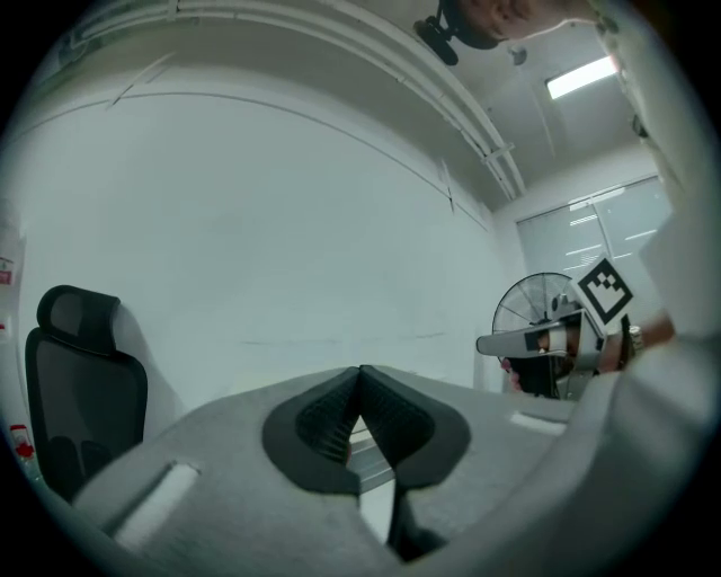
Q: How far back from the lens is the spot at pixel column 451, row 157?
[a] 3377 mm
[b] 7148 mm
[c] 15129 mm
[d] 1595 mm
A: d
Q: How far does the spot at pixel column 214, row 286 sit from the spot at pixel column 295, row 278?
[a] 151 mm
[b] 254 mm
[c] 721 mm
[d] 428 mm
A: b
Q: I'd like to know which is nearer the camera: the spot at pixel column 349, row 180 or the spot at pixel column 295, row 278.
[a] the spot at pixel column 349, row 180
[b] the spot at pixel column 295, row 278
A: b
Q: In this picture, how far from the camera is the spot at pixel column 443, row 149?
[a] 852 mm
[b] 1519 mm
A: b
Q: At what distance from the camera does the spot at pixel column 264, row 258 appear?
[a] 293 mm
[b] 862 mm
[c] 502 mm
A: c
Q: Check whether the spot at pixel column 214, row 286 lies at a greater depth than the spot at pixel column 460, row 216.
[a] Yes
[b] No
A: b
